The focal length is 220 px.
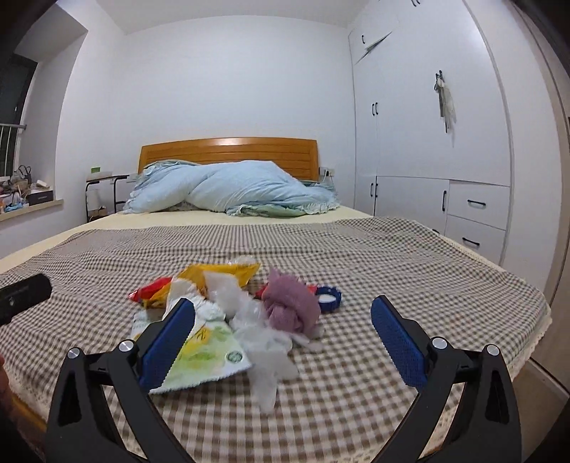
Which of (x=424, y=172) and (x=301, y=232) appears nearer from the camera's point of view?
(x=301, y=232)

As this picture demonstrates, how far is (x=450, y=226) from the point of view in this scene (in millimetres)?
995

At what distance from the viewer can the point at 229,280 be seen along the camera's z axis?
27.4 cm

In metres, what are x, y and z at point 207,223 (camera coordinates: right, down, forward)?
(-0.357, -0.059, 0.984)

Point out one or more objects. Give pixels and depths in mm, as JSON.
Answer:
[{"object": "wooden headboard", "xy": [228, 153], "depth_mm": 1896}]

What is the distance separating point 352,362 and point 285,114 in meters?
2.222

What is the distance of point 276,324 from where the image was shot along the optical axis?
0.235 metres

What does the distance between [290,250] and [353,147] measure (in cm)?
199.1

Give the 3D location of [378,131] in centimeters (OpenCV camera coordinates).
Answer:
(83.9, -91.9, 165.0)

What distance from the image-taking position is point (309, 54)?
1.829 m

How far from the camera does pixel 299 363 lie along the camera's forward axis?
203 millimetres

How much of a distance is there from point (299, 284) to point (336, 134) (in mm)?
2199

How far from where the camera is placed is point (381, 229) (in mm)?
742

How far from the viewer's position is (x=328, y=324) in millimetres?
276

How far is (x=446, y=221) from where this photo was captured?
3.361 feet

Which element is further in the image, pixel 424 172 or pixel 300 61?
pixel 300 61

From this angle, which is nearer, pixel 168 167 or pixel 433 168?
pixel 433 168

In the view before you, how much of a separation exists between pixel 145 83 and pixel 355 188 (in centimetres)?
265.0
